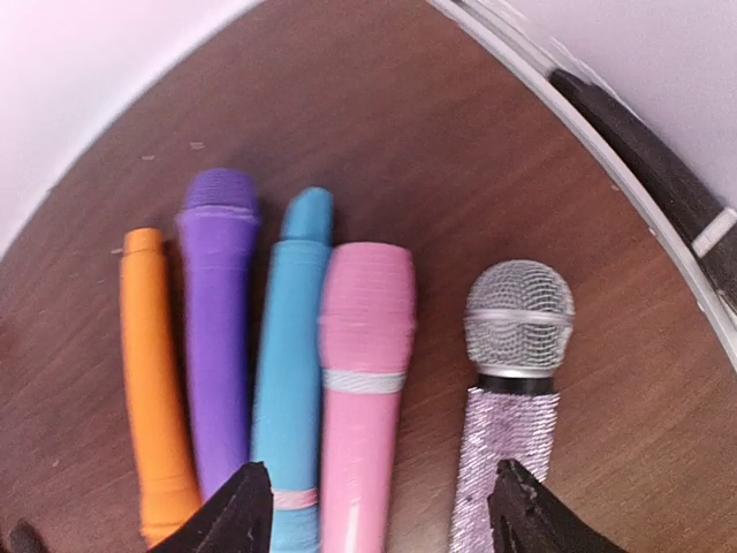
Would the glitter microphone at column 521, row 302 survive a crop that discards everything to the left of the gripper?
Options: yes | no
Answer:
yes
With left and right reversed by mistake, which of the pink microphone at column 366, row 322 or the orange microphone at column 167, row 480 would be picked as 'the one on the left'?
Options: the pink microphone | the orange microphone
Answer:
the pink microphone
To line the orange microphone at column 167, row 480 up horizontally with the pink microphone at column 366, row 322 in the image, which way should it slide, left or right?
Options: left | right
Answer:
right
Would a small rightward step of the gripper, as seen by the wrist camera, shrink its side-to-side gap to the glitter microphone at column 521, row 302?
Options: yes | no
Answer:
yes
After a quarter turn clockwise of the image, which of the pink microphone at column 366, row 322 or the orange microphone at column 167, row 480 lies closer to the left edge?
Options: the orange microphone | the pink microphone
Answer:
the orange microphone
